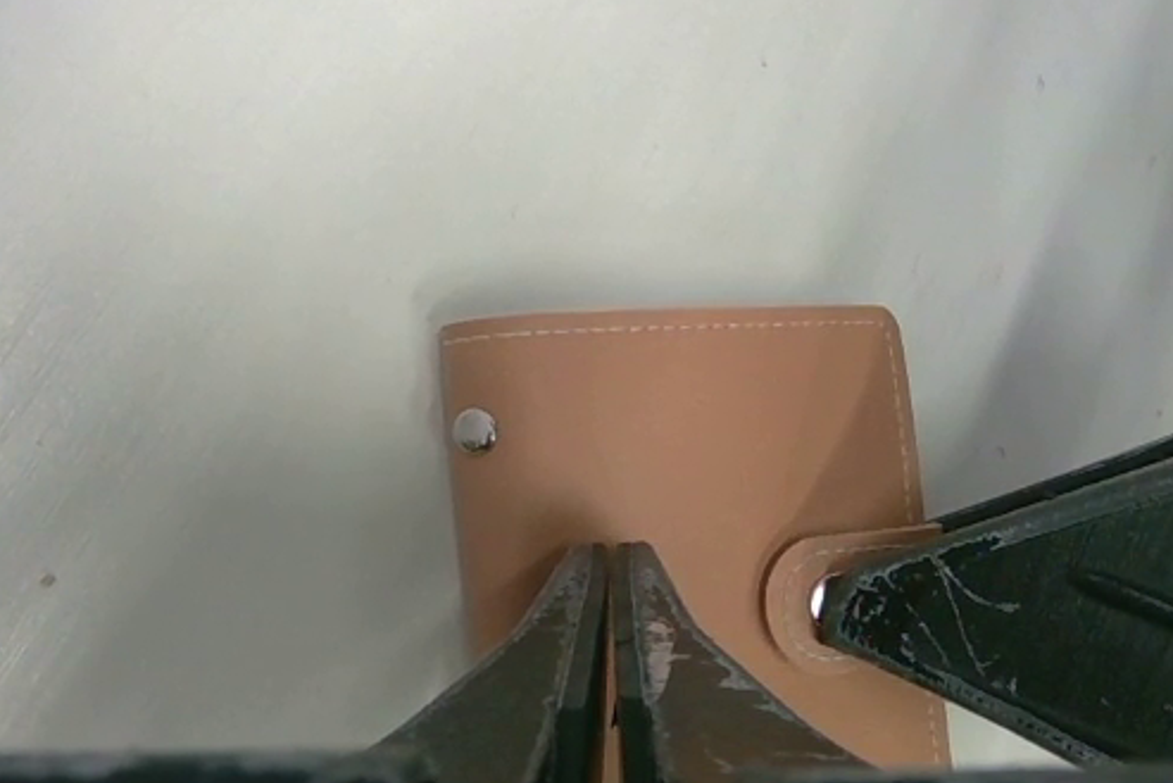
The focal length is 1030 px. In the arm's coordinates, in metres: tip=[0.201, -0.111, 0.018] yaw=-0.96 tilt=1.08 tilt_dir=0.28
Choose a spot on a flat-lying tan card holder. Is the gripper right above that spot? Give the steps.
Flat-lying tan card holder: at (700, 431)
Where the gripper would land: (561, 568)
Offset right in the image ≈ 0.018 m
Offset up in the image ≈ 0.020 m
Image right, in the arm's axes = (cos(yaw), sin(yaw)) = (cos(-0.96), sin(-0.96)) = (0.574, -0.819)
Image up, in the arm's axes = (-sin(yaw), cos(yaw)) = (0.819, 0.574)
Move = offset right × image right + offset up × image up = 0.018 × (0.574, -0.819) + 0.020 × (0.819, 0.574) = (0.027, -0.003) m
Target = tip + move = (0.201, -0.111) + (0.027, -0.003) = (0.228, -0.114) m
Length of the move = √(0.027² + (-0.003)²) = 0.027 m
Lined up (within 0.02 m)? 0.027 ≥ 0.02, so no
